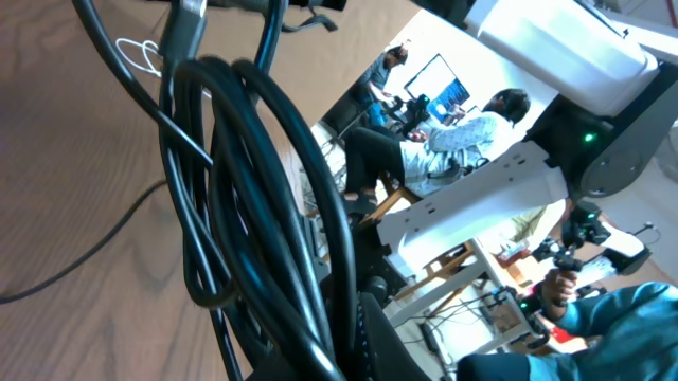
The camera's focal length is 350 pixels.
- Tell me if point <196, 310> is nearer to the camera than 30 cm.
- no
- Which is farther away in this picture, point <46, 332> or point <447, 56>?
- My answer is point <447, 56>.
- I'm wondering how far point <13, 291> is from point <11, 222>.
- approx 6.6 cm
